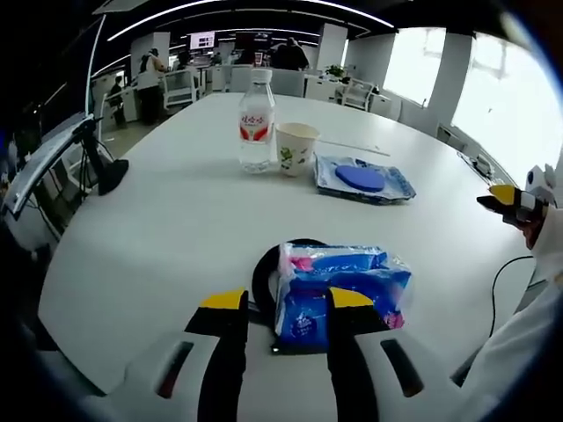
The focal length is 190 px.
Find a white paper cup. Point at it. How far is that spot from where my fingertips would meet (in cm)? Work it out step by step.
Where the fingertips would meet: at (283, 280), depth ≈ 12.4 cm
White paper cup: at (296, 138), depth ≈ 26.6 cm
Forward = object depth − fingertip depth = 26.6 − 12.4 = 14.2 cm
Right of the fingertips ≈ 1.6 cm
Down from the fingertips ≈ -15.7 cm
Straight-line distance = √(forward² + right² + down²) = √(14.2² + 1.6² + (-15.7)²) = 21.2 cm
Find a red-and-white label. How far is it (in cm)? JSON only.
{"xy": [257, 127], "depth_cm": 25.4}
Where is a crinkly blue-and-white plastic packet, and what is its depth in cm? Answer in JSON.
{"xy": [366, 270], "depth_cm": 16.3}
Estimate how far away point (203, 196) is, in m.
0.264
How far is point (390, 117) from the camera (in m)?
2.939
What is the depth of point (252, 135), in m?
0.265
